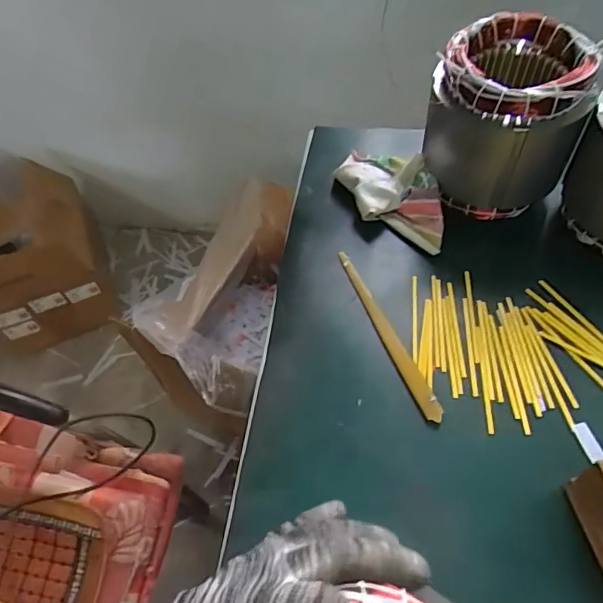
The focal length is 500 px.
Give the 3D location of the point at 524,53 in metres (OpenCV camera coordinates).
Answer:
(0.238, -0.265, 0.534)

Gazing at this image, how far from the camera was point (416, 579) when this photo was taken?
25.0cm

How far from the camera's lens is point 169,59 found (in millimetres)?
1102

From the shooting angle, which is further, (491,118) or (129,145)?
(129,145)

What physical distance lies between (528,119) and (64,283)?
107.7 cm

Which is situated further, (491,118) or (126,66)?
(126,66)

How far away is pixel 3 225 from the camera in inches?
55.78

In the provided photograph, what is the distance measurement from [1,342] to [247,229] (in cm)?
82.5

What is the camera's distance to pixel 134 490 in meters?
0.649

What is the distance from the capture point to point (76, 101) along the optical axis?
50.17 inches

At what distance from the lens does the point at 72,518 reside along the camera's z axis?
0.610 m

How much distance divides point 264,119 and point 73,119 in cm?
55.3

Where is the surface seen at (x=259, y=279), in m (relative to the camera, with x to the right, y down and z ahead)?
(-0.100, -0.052, 1.195)

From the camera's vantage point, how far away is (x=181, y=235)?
5.041ft

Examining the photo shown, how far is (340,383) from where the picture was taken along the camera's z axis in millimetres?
475

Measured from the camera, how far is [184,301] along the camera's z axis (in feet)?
3.491

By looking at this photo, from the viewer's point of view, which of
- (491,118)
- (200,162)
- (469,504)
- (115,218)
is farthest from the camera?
(115,218)

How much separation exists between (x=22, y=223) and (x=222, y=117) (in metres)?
0.724

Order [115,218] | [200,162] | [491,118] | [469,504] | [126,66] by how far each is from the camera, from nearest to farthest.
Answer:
[469,504], [491,118], [126,66], [200,162], [115,218]

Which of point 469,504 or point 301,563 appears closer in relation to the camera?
point 301,563

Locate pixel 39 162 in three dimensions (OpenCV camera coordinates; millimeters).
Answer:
(-726, -385, 1385)

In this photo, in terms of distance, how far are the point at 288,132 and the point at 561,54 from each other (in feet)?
2.273

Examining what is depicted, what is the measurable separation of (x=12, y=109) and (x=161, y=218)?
460 millimetres
